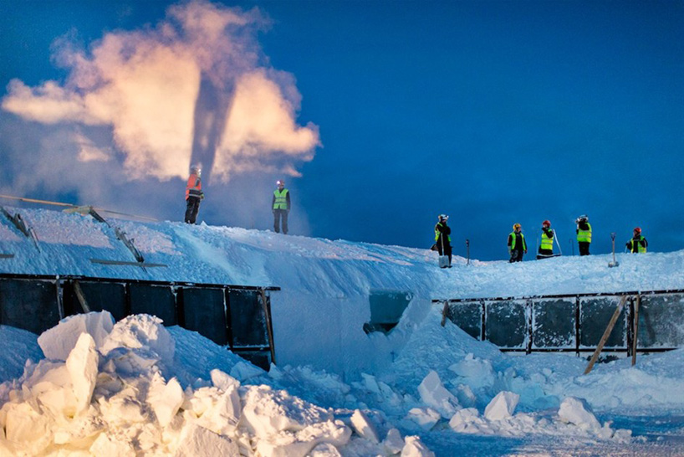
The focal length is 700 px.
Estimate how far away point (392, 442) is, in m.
6.961
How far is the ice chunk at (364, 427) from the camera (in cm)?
710.9
